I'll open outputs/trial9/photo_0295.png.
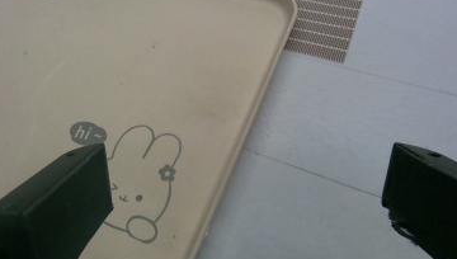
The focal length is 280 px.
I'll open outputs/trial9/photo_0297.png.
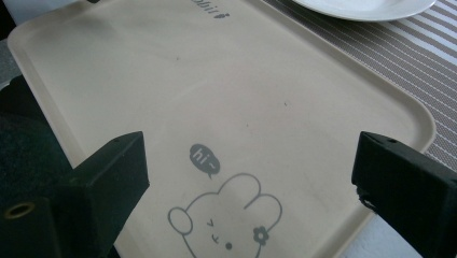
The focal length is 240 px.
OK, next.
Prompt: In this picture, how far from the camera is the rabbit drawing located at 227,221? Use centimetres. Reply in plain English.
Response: From the lens, the rabbit drawing located at 227,221 is about 17.1 cm away.

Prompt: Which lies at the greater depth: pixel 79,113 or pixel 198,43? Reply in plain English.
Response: Between pixel 198,43 and pixel 79,113, the one that lies farther from the camera is pixel 198,43.

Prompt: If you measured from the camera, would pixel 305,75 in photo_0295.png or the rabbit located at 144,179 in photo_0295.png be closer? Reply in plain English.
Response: Of pixel 305,75 in photo_0295.png and the rabbit located at 144,179 in photo_0295.png, the one in front from the camera's view is the rabbit located at 144,179 in photo_0295.png.

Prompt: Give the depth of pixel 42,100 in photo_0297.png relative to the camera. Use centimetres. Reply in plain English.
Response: The estimated depth of pixel 42,100 in photo_0297.png from the camera is 21.7 cm.

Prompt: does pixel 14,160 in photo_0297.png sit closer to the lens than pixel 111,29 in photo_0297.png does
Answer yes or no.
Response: yes

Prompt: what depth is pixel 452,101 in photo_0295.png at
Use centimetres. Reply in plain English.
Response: Relative to the camera, pixel 452,101 in photo_0295.png sits at a depth of 19.6 cm.

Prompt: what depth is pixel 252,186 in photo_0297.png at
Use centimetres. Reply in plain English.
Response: Pixel 252,186 in photo_0297.png lies at roughly 18.4 cm from the camera.

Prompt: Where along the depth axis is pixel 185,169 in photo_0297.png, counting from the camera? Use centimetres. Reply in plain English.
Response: Along the camera's viewing axis, pixel 185,169 in photo_0297.png is 19.1 cm out.

